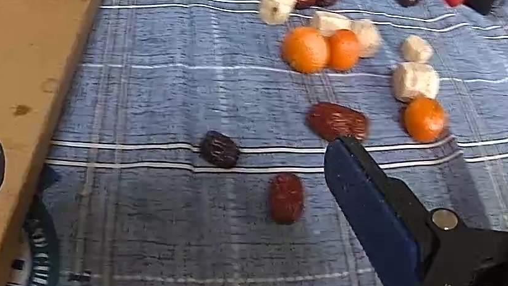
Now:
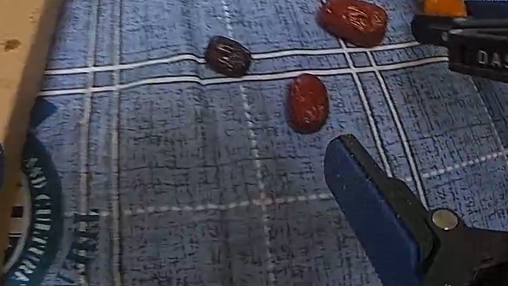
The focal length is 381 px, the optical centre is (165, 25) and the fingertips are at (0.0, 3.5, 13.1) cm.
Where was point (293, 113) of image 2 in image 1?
[272, 205]
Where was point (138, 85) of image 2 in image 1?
[136, 166]
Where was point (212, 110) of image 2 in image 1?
[200, 196]
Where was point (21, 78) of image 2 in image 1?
[29, 144]
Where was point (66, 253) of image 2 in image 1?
out of view
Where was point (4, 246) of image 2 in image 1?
out of view
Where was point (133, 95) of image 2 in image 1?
[131, 175]
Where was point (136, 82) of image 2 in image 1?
[136, 163]
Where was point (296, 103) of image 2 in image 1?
[276, 197]
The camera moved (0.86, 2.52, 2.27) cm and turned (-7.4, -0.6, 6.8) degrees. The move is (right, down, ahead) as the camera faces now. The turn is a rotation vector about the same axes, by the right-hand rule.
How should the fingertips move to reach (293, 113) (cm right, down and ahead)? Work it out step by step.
In image 1: (272, 205)
Lens distortion: too large to triangulate
Depth ≈ 18.0 cm
Right of the camera ≈ 6.4 cm
Down from the camera ≈ 4.4 cm
Offset = (right, down, depth) - fingertips = (6.4, 4.4, 18.0) - (0.0, 3.5, 13.1) = (6.4, 0.9, 4.9) cm
If I closed now, would that point be between the fingertips? no
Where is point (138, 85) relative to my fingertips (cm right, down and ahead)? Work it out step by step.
In image 1: (136, 166)
Lens distortion: too large to triangulate
Depth ≈ 20.9 cm
Right of the camera = (x - centre x) * depth / focal length = (138 - 165) * 20.9 / 381 = -1.5 cm
Down from the camera = (y - centre y) * depth / focal length = (85 - 25) * 20.9 / 381 = 3.3 cm
Offset = (right, down, depth) - fingertips = (-1.5, 3.3, 20.9) - (0.0, 3.5, 13.1) = (-1.5, -0.2, 7.8) cm
If I closed now, would that point be between the fingertips? no
